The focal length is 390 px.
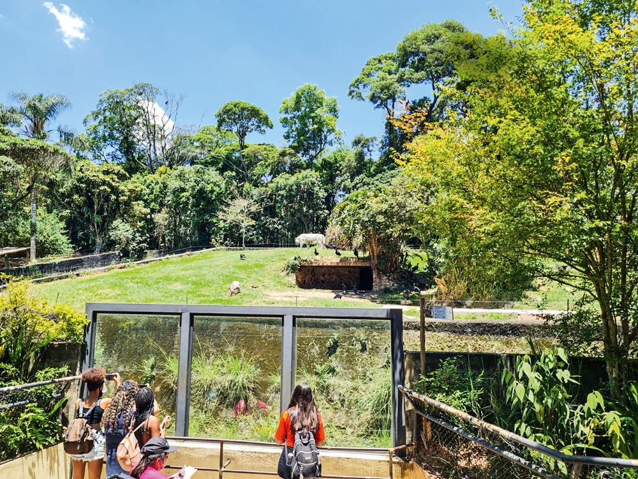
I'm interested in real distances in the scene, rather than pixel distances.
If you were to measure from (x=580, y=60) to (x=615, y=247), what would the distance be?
2.33 meters

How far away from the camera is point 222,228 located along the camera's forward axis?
3453 cm

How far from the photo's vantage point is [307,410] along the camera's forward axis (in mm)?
3363

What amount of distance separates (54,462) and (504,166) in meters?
6.96

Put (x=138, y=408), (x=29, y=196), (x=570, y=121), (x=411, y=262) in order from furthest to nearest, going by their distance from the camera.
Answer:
(x=29, y=196)
(x=411, y=262)
(x=570, y=121)
(x=138, y=408)

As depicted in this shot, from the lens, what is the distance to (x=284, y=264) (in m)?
21.1

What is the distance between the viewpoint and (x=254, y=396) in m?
5.03

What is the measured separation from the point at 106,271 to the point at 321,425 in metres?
23.9

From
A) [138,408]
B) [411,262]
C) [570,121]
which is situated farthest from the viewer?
[411,262]

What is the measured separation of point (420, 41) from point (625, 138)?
3648cm

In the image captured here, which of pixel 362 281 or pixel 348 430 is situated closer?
pixel 348 430

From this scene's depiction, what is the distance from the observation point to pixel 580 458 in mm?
2357

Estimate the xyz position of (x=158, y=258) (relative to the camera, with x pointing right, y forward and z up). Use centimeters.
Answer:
(-1154, 2775, -140)

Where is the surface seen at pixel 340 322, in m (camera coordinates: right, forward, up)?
(0.28, 4.99, -1.08)

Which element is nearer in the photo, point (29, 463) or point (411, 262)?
point (29, 463)

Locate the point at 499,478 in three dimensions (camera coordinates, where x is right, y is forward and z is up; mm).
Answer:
(1844, 3947, -2444)

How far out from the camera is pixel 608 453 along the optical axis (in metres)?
4.02

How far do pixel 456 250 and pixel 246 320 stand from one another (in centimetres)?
375

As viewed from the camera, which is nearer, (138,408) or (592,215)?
(138,408)

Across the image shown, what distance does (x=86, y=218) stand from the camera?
31109 mm

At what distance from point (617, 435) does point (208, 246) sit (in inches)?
1349

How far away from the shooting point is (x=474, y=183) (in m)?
6.01

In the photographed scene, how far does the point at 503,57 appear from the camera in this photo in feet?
16.6
